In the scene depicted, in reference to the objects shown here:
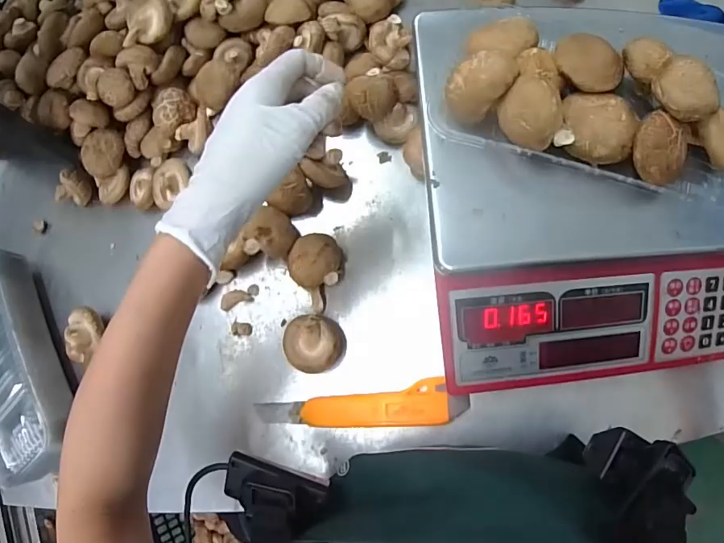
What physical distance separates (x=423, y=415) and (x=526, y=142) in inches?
9.04

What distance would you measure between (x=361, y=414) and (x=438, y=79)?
0.270 meters

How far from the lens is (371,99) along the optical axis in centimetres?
41.7

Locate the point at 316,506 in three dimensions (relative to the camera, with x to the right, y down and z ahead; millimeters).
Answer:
(-34, 144, 283)

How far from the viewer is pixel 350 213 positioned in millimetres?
455

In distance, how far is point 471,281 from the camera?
1.122 ft

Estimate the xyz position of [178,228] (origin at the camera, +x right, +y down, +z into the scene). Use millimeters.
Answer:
(-101, -24, 257)

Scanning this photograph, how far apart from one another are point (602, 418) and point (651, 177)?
0.219m

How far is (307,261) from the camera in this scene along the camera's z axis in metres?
0.422

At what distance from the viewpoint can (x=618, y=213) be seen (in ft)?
1.006

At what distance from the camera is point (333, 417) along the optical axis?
402mm

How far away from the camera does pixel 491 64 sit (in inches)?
11.45

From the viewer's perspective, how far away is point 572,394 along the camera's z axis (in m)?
0.394

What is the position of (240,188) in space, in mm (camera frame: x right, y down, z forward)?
(-67, -45, 263)

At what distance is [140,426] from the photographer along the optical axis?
0.896 feet
